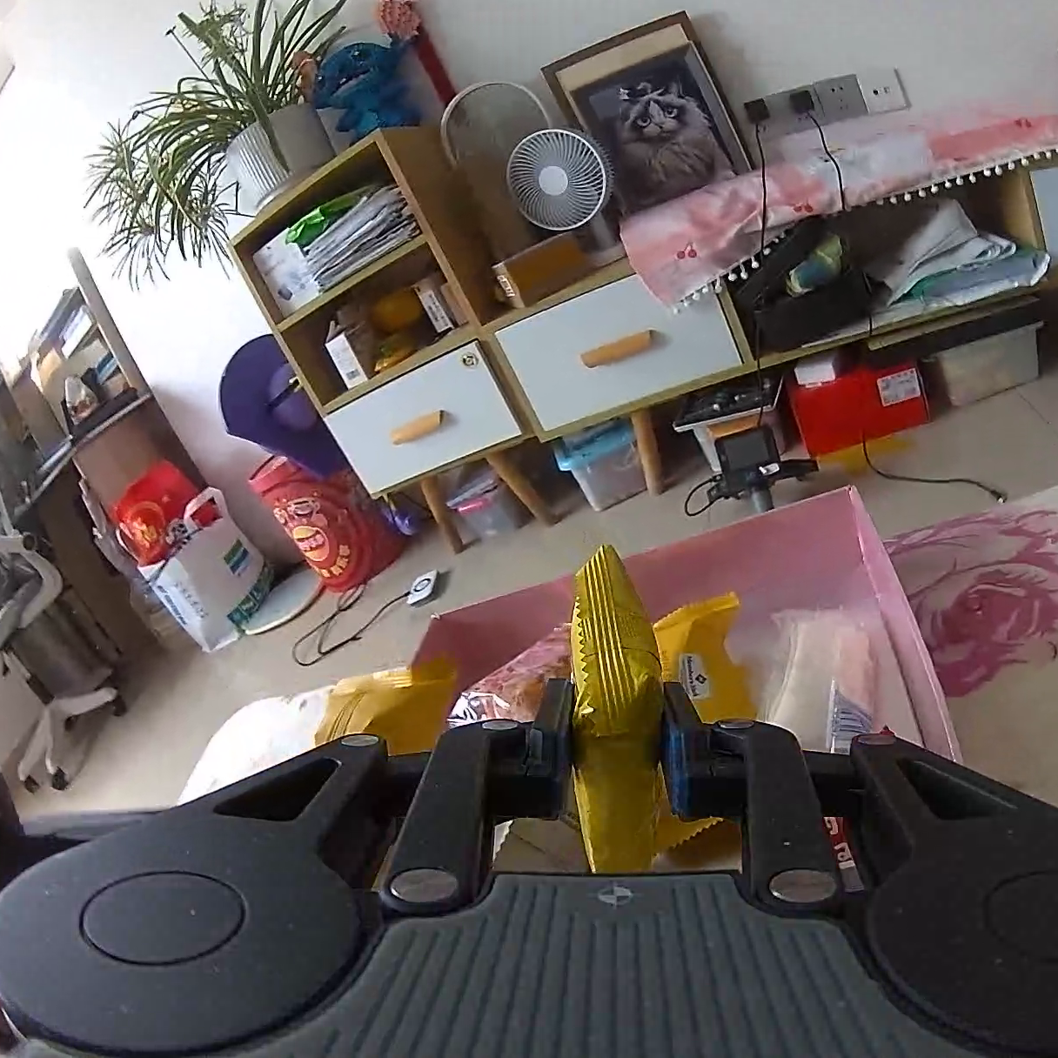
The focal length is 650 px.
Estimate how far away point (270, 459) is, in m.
1.400
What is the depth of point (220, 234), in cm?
112.8
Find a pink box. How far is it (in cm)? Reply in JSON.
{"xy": [815, 552], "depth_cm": 32.8}
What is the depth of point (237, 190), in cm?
107.6
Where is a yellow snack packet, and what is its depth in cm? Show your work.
Location: (617, 671)
Edges: (574, 709), (661, 709)
Apparent size = 661 - 574 = 87 px
Physical size ≈ 1.6 cm
Depth = focal length * physical size / apparent size = 650 * 1.6 / 87 = 12.0 cm
